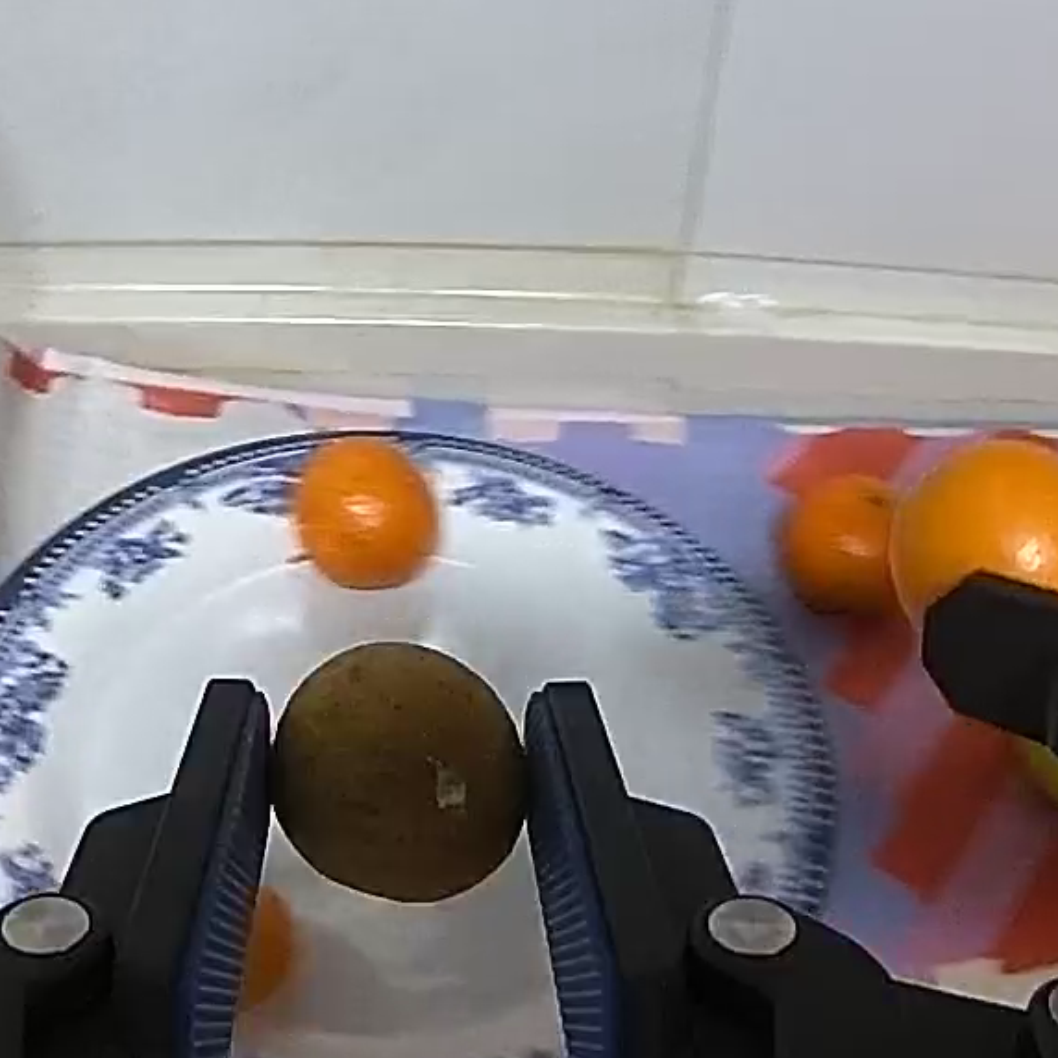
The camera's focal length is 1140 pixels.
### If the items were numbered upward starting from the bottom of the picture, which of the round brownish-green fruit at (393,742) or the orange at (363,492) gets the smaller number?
the round brownish-green fruit

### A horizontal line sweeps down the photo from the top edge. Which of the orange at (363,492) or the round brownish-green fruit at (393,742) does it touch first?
the orange

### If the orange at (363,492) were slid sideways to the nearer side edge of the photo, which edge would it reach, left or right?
left

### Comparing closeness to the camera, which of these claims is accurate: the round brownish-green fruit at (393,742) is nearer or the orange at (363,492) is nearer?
the round brownish-green fruit is nearer

